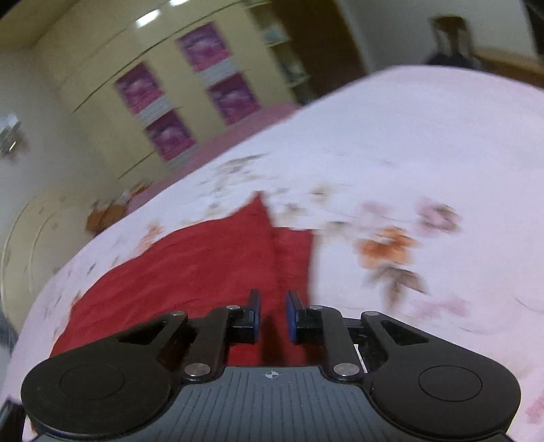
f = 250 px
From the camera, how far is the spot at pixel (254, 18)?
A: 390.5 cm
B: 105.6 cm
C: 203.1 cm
C: 203.1 cm
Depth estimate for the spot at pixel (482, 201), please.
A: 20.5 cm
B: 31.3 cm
A: 20.5 cm
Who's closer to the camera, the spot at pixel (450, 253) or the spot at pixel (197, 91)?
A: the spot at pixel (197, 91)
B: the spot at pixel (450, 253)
B: the spot at pixel (450, 253)
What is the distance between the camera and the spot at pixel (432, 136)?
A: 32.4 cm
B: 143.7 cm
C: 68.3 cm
A: 32.4 cm
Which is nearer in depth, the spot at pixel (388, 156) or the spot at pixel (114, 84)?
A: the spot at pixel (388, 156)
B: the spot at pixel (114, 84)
A: the spot at pixel (388, 156)
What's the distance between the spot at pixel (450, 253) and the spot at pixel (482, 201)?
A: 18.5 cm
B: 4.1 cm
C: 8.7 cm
C: 8.7 cm
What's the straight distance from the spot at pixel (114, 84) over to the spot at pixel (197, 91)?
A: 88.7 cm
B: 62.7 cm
A: 88.7 cm
